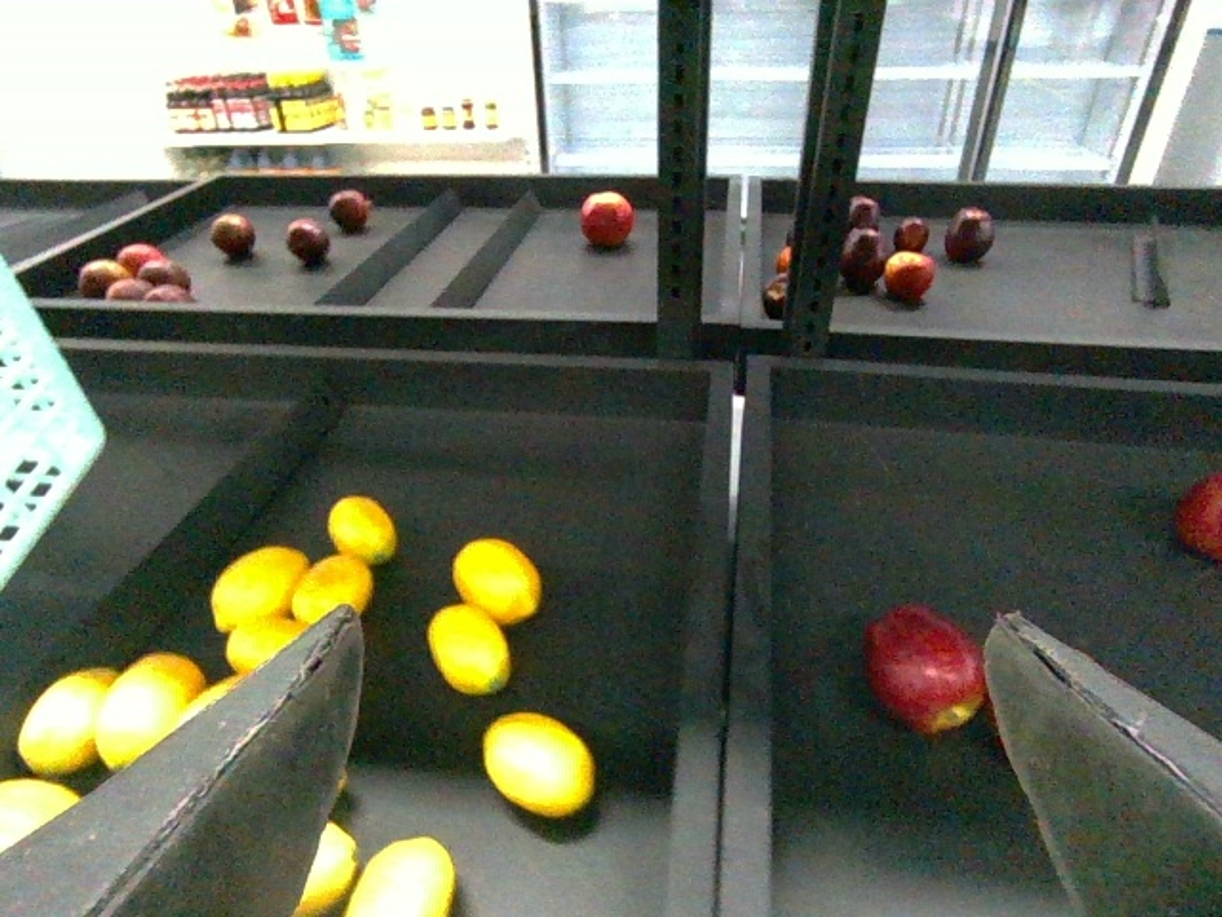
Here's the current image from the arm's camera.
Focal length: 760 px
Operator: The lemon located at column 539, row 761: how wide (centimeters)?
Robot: 7.4 cm
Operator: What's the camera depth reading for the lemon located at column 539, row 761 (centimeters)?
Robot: 49.6 cm
